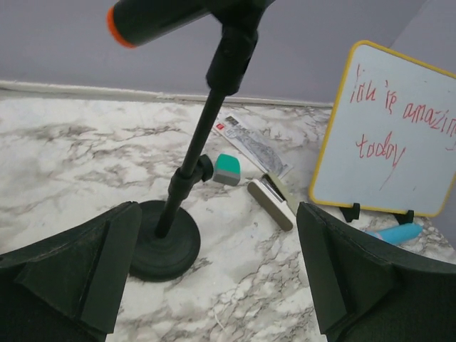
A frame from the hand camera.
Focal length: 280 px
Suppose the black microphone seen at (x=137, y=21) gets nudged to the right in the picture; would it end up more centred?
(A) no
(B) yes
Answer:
(B)
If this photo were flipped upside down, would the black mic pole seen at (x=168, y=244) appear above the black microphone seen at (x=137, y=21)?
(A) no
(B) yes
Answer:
(B)
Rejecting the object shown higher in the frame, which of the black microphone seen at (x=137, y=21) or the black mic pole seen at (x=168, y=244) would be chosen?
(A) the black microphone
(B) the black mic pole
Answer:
(B)
